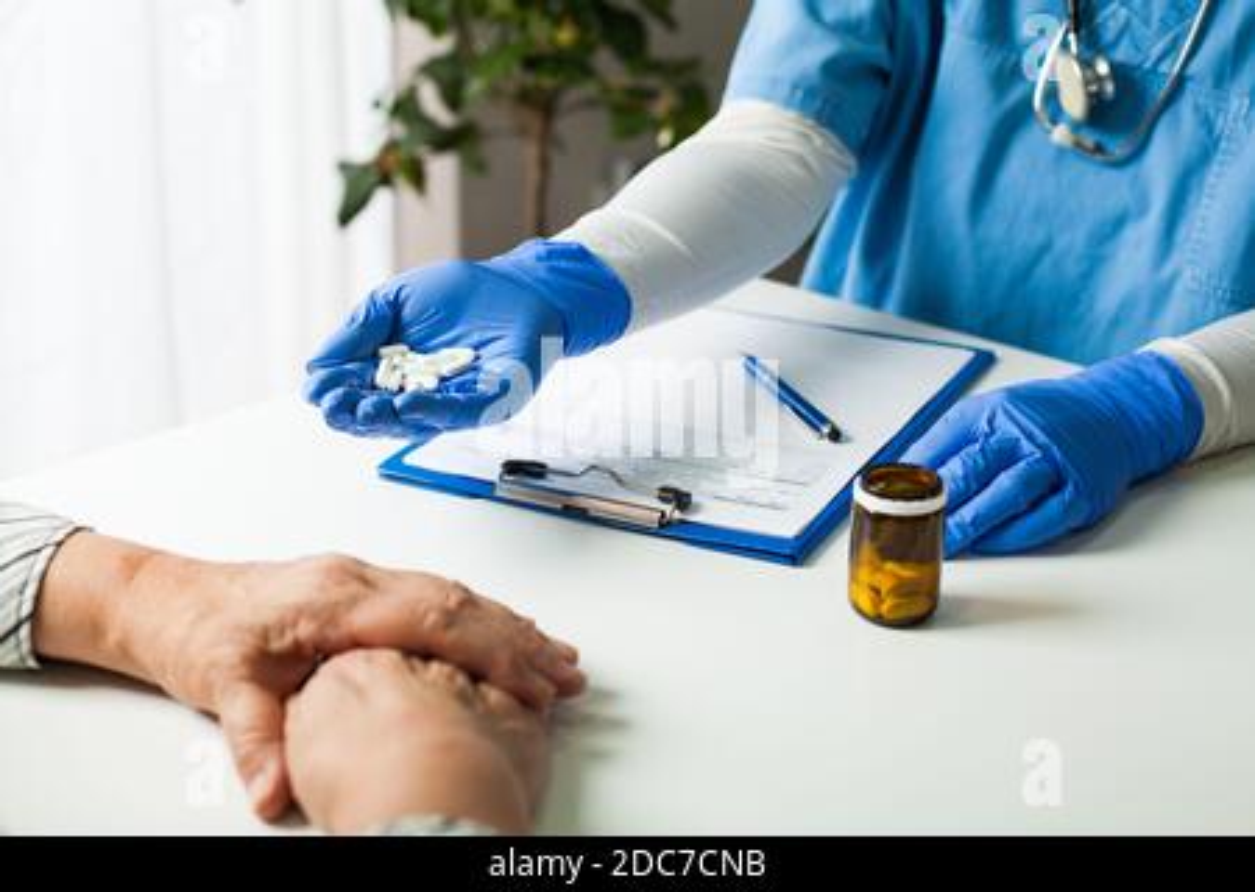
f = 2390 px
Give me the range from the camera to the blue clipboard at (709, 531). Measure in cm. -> 123 cm
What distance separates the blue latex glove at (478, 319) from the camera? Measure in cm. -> 131 cm
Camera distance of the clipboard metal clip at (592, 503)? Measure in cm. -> 126 cm
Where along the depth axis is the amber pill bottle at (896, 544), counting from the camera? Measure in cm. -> 116 cm
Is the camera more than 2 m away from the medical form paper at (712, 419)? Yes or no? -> No
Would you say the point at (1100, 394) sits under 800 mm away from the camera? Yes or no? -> No
